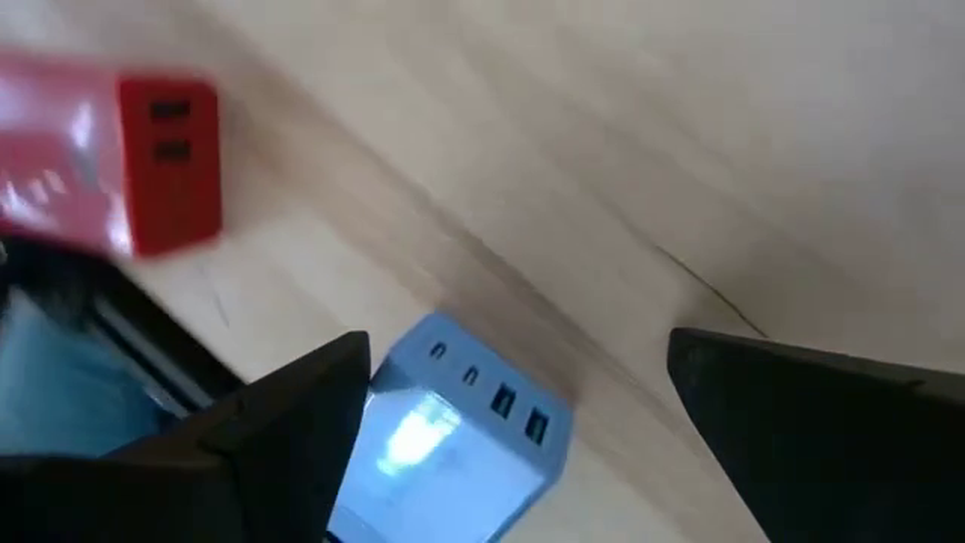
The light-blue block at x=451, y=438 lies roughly 24 mm from the fingertips.
